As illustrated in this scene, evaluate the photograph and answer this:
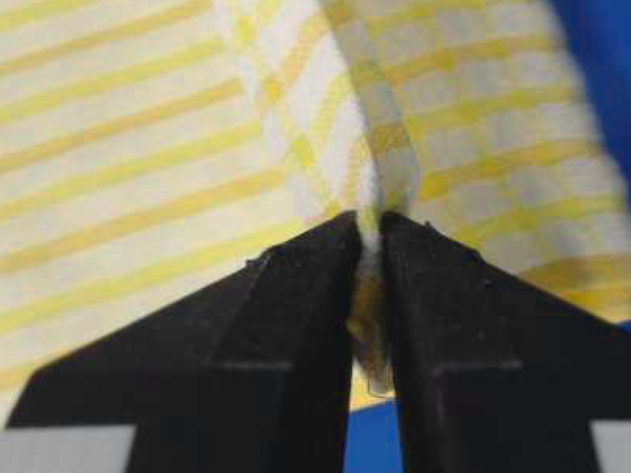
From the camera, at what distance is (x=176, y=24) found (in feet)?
0.84

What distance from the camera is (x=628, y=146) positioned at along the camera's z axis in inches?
9.13

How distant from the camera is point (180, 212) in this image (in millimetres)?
241

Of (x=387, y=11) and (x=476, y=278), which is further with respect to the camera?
(x=387, y=11)

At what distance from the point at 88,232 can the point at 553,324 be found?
166mm

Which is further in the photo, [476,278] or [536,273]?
[536,273]

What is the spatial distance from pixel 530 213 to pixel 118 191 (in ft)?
0.32

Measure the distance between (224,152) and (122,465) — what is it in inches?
6.79

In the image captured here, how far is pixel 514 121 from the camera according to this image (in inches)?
9.28

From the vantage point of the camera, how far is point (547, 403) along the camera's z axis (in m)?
0.08

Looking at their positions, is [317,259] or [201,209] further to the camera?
[201,209]

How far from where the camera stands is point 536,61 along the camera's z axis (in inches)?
9.41

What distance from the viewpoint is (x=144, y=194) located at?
244 millimetres

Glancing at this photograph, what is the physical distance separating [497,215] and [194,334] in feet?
0.47

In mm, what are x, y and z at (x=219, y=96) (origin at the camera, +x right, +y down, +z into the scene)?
(-23, -34, 247)

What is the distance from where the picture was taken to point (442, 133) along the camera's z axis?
23.6 centimetres

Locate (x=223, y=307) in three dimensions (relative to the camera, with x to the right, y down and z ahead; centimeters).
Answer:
(-0.9, 0.7, 10.6)

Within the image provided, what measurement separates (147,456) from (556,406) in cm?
3.2

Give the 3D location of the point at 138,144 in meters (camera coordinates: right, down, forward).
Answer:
(-0.043, -0.022, 0.248)

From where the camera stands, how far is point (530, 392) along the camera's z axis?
0.274ft

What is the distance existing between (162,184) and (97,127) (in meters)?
0.02
